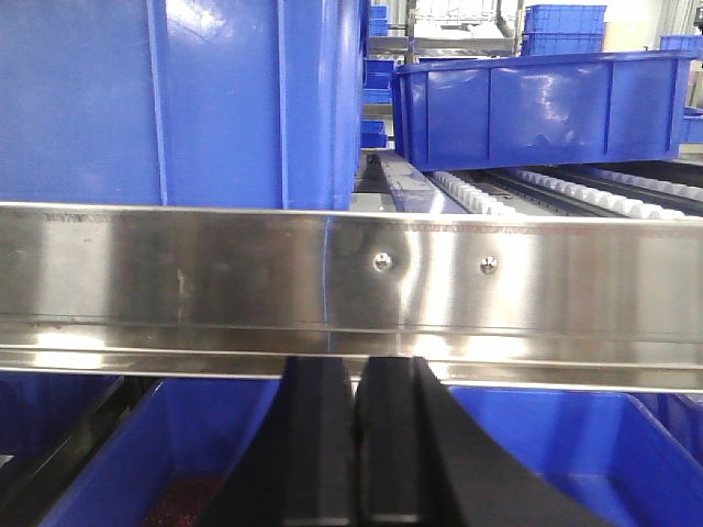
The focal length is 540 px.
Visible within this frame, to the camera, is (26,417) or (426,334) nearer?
(426,334)

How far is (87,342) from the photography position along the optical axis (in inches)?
12.06

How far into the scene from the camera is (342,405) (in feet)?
0.304

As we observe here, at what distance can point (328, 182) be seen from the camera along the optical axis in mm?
303

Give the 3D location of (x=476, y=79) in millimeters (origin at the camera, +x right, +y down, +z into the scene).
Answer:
(191, -255, 844)

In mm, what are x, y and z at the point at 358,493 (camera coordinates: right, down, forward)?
(1, 34, 74)

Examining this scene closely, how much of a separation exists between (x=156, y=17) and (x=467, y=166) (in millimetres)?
653

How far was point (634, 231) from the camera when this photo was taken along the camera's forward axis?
0.284m

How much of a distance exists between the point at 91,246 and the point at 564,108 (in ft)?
2.468

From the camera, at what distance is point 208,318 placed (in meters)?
0.300

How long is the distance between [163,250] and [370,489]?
0.247 metres

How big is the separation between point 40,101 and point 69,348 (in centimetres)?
13.7

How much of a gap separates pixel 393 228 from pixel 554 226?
83 millimetres

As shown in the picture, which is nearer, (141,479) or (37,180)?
(37,180)

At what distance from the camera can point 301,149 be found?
29.7 centimetres

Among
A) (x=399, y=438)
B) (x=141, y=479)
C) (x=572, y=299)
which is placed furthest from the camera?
(x=141, y=479)

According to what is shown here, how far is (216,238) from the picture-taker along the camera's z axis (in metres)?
0.294

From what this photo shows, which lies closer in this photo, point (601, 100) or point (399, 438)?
point (399, 438)

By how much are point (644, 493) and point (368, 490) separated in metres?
0.934

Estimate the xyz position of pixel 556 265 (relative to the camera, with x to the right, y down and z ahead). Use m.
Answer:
(0.109, 0.011, 0.292)

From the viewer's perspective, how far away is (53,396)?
2.903 feet

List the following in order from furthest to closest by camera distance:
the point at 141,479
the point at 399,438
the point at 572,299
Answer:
1. the point at 141,479
2. the point at 572,299
3. the point at 399,438

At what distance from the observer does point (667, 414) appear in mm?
898
